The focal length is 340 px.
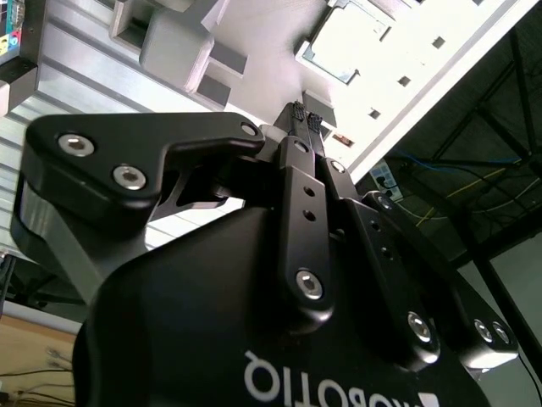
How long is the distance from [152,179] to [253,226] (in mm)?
28

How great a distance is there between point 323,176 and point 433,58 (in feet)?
0.78

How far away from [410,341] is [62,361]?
1231mm

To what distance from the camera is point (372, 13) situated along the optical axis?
0.26 m

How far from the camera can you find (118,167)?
0.08 metres

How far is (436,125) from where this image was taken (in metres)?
1.20

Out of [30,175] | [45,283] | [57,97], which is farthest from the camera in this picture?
[45,283]

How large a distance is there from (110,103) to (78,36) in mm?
64

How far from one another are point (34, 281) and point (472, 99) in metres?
2.22

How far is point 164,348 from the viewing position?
2.17 inches

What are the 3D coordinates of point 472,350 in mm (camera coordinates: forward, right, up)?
(91, 56, -41)

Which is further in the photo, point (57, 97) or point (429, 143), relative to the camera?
point (429, 143)

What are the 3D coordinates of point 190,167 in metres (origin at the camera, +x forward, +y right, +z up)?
(0.105, -0.024, 0.011)

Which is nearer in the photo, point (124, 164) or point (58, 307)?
point (124, 164)

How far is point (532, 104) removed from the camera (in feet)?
3.73

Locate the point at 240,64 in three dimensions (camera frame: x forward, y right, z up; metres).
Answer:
(0.281, -0.024, 0.116)

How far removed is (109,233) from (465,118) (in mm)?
1347

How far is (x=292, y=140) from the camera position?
0.13m

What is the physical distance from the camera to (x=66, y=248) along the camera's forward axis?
2.92 inches

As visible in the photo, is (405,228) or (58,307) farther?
(58,307)

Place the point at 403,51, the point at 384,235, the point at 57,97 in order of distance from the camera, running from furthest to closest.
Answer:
the point at 57,97 → the point at 403,51 → the point at 384,235

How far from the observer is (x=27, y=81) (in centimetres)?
29.0

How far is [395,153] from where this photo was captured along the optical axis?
1.28 m
